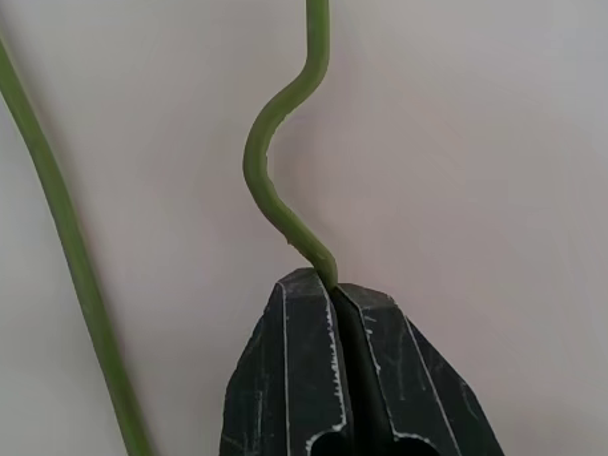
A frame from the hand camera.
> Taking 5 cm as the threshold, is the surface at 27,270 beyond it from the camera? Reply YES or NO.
YES
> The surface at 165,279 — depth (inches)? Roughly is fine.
Its depth is about 4 in.
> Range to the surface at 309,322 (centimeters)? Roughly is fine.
I'd estimate 7 cm.
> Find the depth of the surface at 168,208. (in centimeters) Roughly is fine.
Around 11 cm.
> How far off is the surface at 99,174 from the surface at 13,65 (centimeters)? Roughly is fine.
About 3 cm, straight-line.
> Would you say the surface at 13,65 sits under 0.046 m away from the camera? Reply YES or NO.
NO
